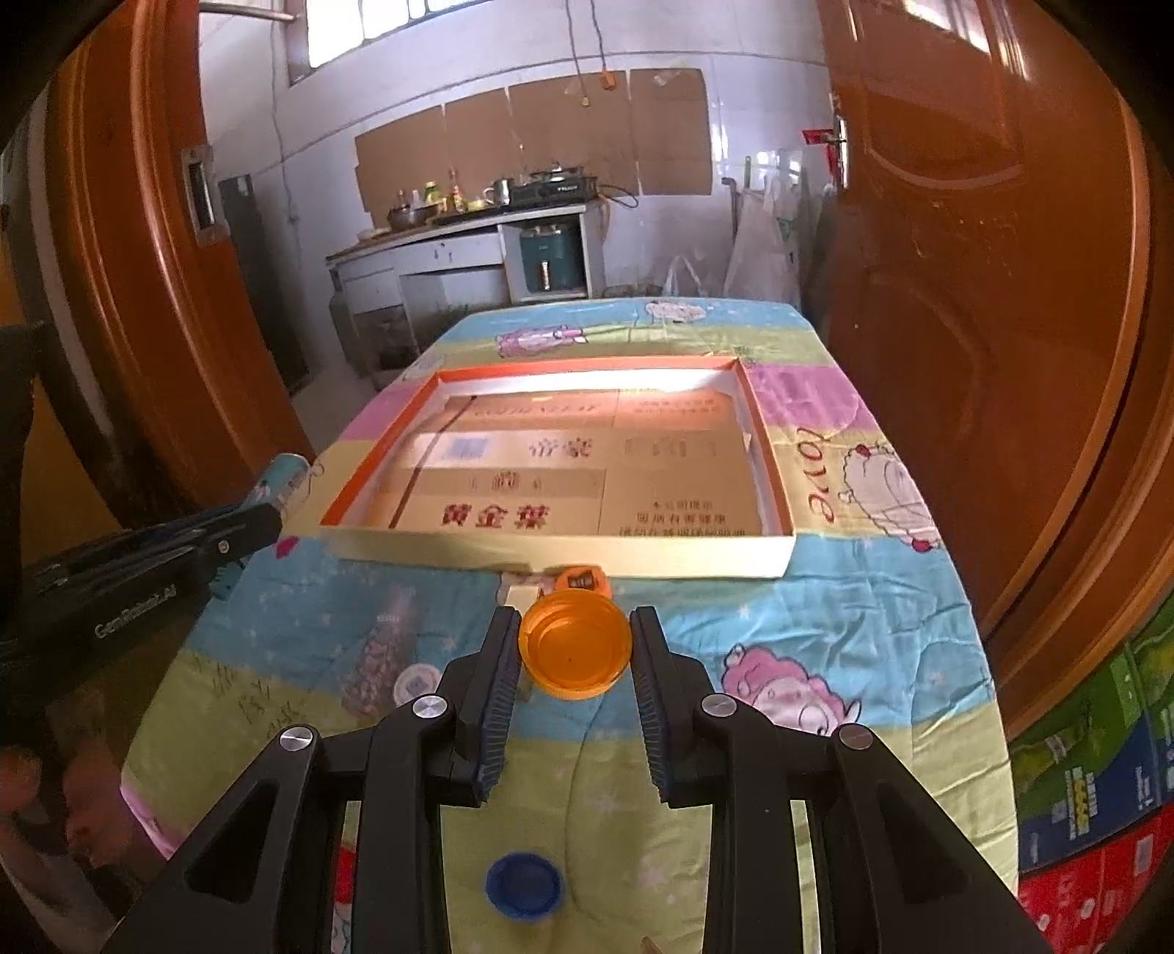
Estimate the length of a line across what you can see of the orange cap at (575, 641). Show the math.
Actual span ~ 3.0 cm
Edges: (535, 682), (613, 604)
Span in pixels = sqrt((613 - 535)**2 + (682 - 604)**2) = 110 px
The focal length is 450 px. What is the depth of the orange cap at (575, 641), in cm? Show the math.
Depth = focal length * actual span / span in pixels = 450 * 3.0 / 110 = 12.3 cm
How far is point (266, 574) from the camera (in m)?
0.287
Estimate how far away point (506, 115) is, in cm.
153.5
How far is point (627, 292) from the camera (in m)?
1.911
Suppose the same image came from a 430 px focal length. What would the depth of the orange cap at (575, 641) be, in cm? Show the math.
Depth = focal length * actual span / span in pixels = 430 * 3.0 / 110 = 11.7 cm
